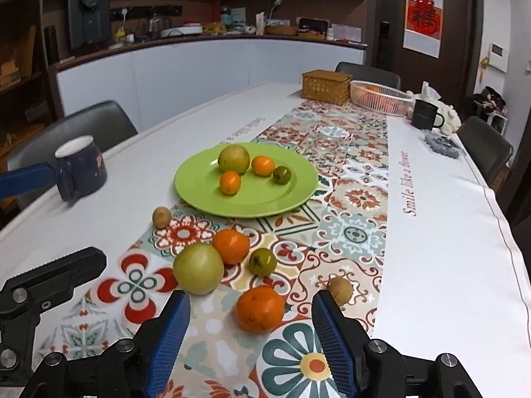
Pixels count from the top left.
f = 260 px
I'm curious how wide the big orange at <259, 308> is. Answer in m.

0.042 m.

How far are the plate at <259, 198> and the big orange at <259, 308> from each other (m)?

0.197 m.

